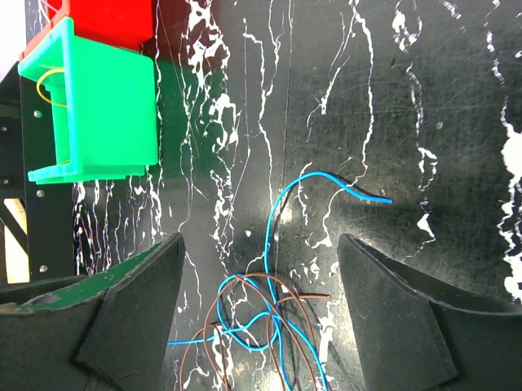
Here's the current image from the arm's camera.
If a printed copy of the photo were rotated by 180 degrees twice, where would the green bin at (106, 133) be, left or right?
left
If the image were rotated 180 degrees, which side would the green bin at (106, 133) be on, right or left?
right
